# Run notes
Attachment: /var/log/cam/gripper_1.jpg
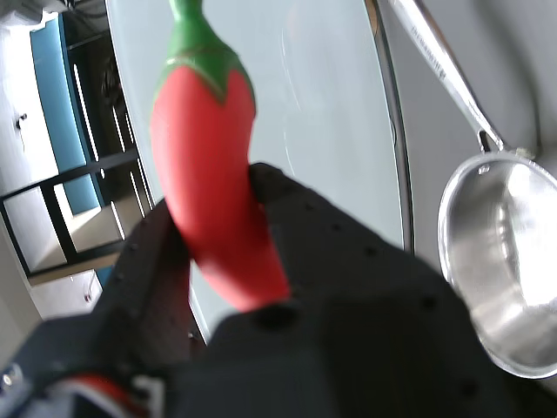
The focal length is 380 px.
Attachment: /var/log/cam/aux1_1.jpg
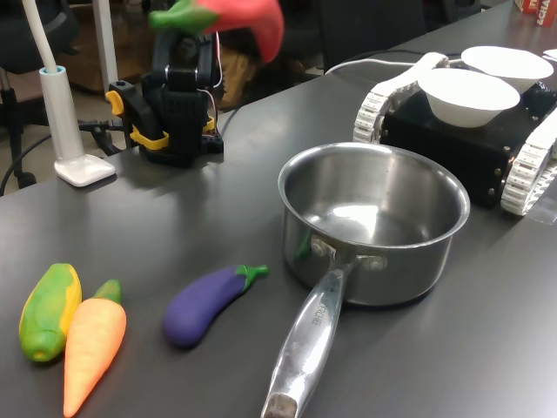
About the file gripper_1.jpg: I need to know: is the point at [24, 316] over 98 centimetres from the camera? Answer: yes
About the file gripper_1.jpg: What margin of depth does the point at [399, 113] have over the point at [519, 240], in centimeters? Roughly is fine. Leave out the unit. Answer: 17
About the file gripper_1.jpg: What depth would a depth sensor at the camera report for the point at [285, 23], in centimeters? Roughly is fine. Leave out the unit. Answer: 45
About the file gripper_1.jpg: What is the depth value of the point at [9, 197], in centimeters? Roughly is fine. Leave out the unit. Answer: 232
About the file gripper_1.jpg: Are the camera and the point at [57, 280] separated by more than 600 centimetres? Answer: no
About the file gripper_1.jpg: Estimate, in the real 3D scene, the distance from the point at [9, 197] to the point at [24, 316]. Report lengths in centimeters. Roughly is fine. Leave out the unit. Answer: 95
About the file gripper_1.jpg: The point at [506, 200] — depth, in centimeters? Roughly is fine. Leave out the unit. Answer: 34
